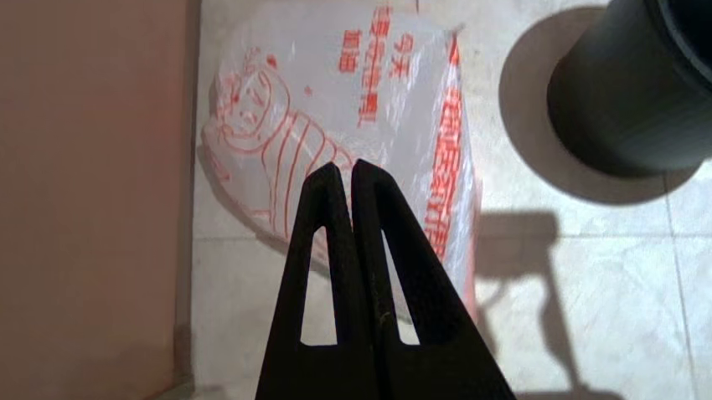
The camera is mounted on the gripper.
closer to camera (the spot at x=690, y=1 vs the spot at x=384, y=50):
the spot at x=384, y=50
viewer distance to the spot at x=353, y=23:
613 mm
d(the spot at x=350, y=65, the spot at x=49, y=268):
377 mm
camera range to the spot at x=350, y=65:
599 mm
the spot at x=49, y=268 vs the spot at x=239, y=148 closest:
the spot at x=49, y=268
